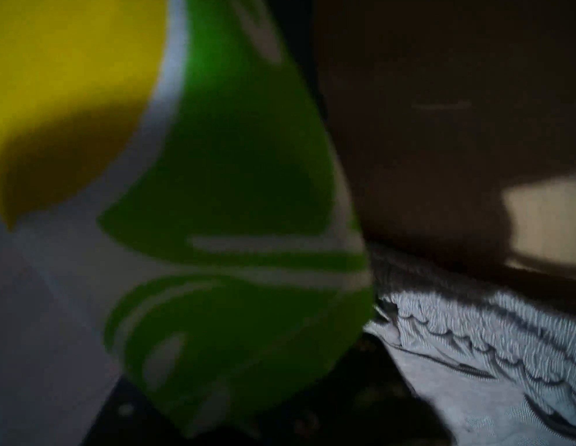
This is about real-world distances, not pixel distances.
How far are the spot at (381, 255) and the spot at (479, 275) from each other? 1.9 in
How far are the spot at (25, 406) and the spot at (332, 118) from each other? 50.7 in
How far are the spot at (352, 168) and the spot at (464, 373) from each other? 5.7 in
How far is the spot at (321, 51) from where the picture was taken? 4.0 in
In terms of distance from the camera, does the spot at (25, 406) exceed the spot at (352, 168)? yes
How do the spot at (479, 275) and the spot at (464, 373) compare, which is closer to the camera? the spot at (479, 275)
